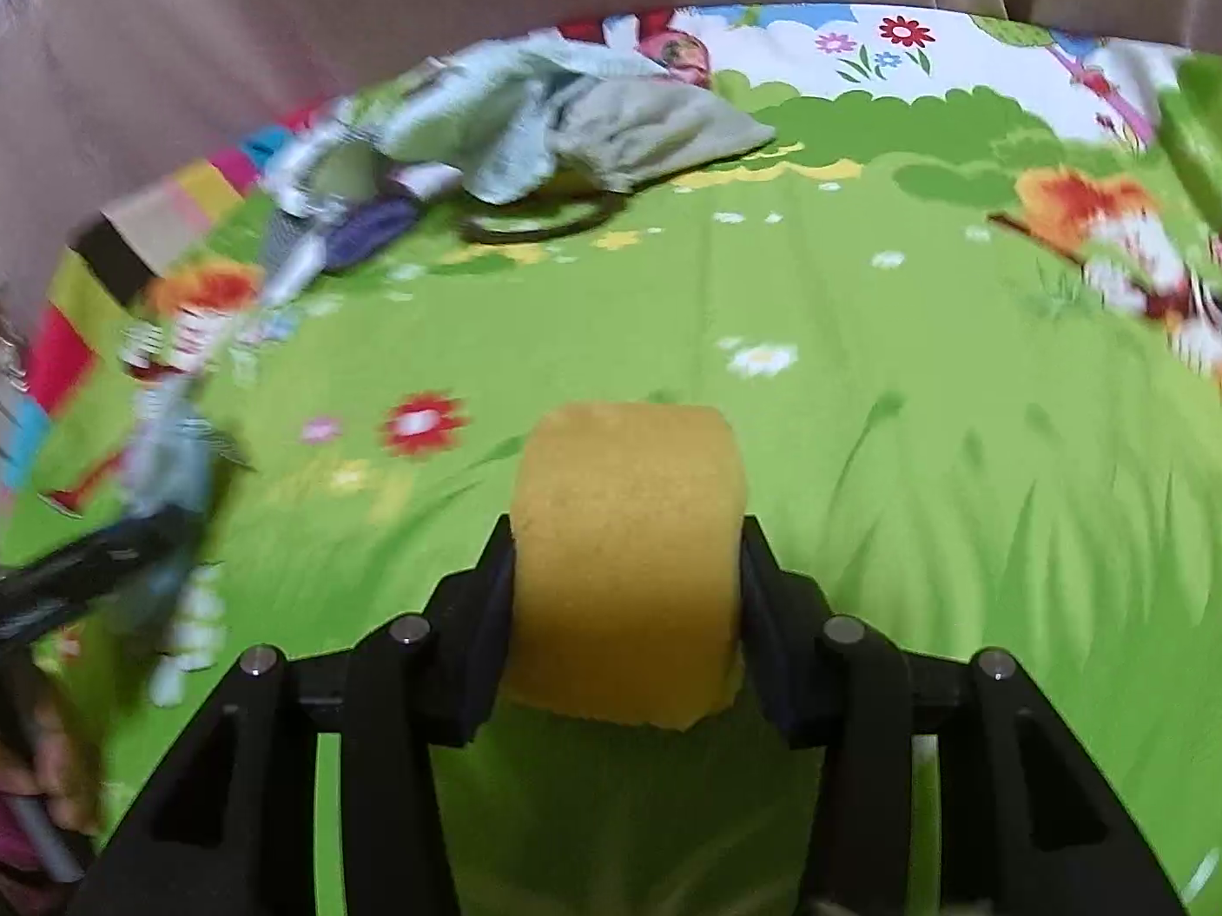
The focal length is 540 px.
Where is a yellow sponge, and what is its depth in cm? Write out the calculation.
Position in the image: (626, 560)
Edges: (515, 558), (741, 571)
Span in pixels = √((741 - 515)² + (571 - 558)²) = 226 px
Real span ≈ 4.2 cm
Depth = focal length × real span / span in pixels = 540 × 4.2 / 226 = 10.0 cm
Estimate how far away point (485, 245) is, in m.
0.277
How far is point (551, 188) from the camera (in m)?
0.278
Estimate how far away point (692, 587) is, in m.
0.090
